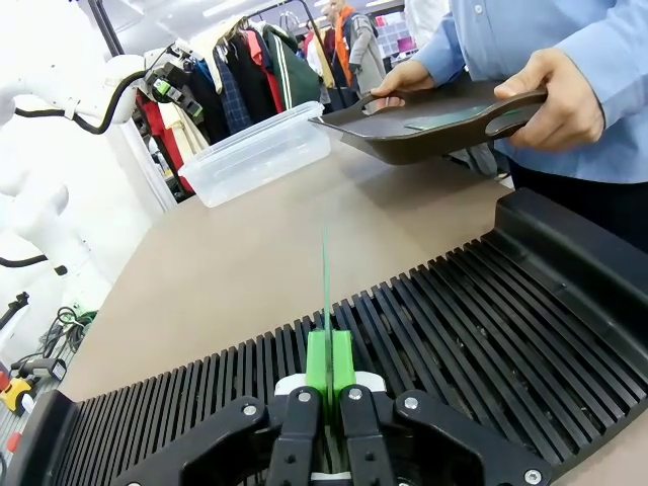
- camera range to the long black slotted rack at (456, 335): 202 mm
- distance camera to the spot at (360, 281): 318 mm
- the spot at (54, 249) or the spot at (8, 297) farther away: The spot at (8, 297)
